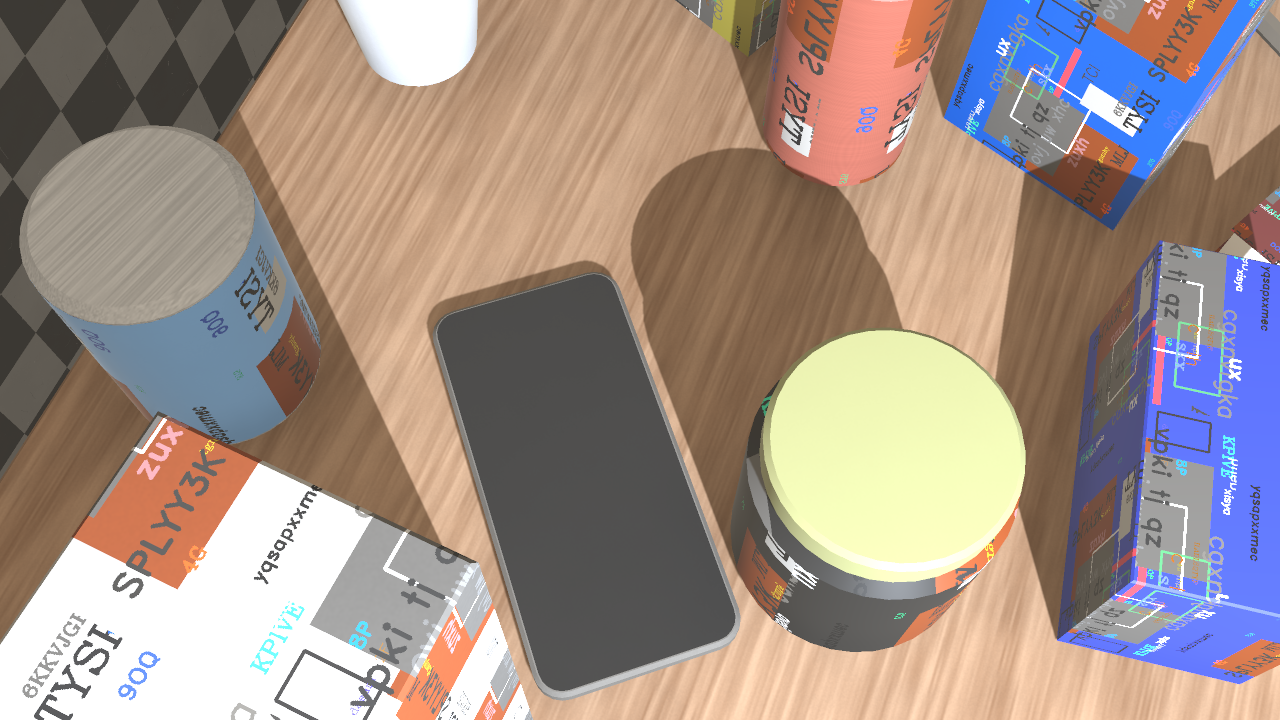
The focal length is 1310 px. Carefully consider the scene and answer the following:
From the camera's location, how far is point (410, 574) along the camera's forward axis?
0.192 m

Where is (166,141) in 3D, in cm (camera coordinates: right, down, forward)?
(-15.4, -7.1, 42.8)

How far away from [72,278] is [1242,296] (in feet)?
1.253

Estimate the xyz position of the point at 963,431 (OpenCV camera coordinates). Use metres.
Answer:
(0.099, 0.022, 0.402)

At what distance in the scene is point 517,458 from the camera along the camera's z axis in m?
0.491

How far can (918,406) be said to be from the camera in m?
0.406

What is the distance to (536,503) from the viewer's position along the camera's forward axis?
0.483m

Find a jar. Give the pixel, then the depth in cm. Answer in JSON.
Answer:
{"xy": [875, 488], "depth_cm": 39.4}

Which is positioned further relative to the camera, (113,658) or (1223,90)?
(1223,90)

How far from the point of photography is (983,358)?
1.705ft

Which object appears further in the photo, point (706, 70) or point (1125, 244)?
point (706, 70)

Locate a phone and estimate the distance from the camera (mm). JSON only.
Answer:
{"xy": [583, 487], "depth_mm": 486}

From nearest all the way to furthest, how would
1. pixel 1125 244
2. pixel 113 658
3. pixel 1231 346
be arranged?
1. pixel 113 658
2. pixel 1231 346
3. pixel 1125 244

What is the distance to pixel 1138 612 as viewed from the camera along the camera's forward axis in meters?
0.425

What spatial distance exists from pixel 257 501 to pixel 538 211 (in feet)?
1.183

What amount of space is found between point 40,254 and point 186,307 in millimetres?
49

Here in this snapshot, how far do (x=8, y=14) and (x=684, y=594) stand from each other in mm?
600

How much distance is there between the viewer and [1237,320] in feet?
1.447

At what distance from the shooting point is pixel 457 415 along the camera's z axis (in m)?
0.499
